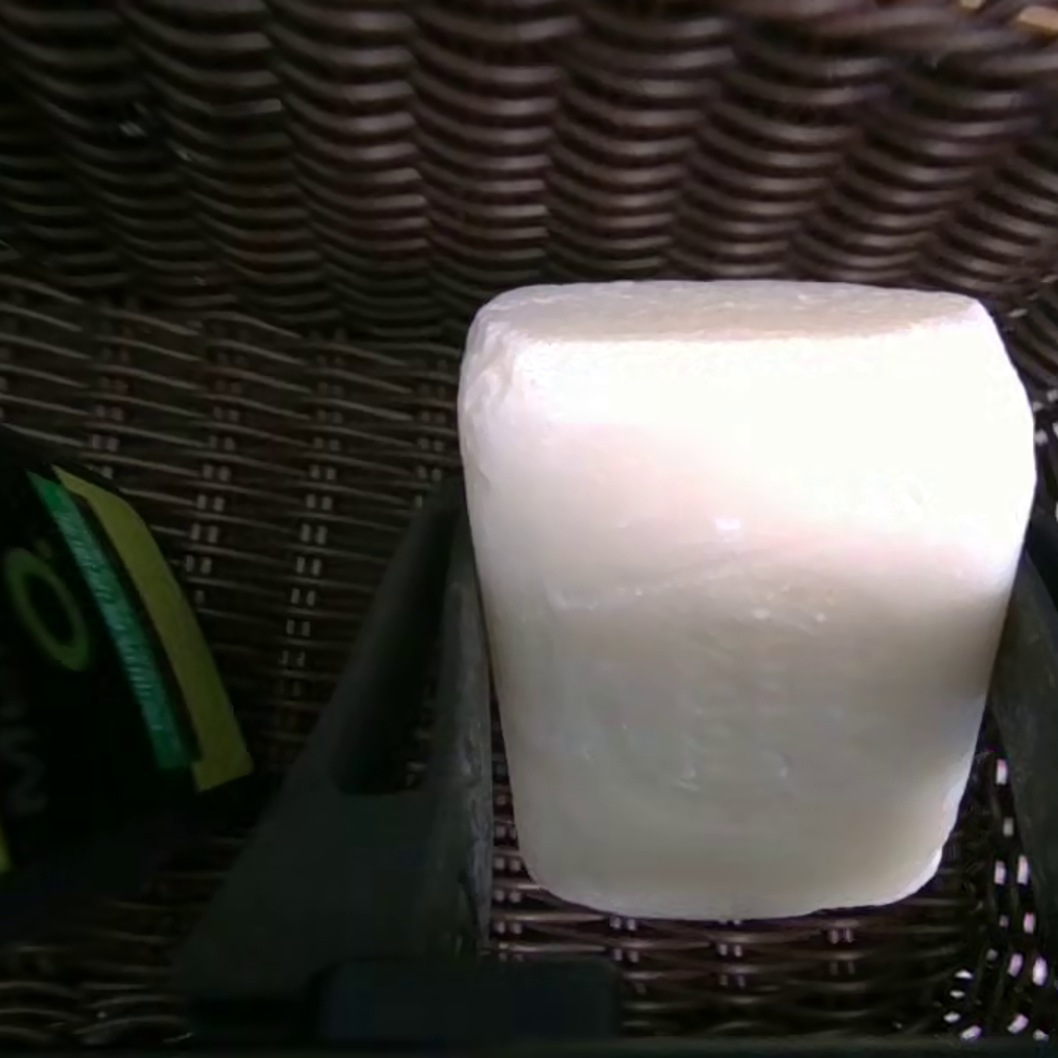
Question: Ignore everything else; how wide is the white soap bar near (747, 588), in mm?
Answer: 62 mm

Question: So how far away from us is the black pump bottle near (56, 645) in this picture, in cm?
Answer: 11.7 cm

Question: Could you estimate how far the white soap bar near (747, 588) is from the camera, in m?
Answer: 0.109 m

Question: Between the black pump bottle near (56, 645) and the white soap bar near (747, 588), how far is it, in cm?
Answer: 8.6 cm

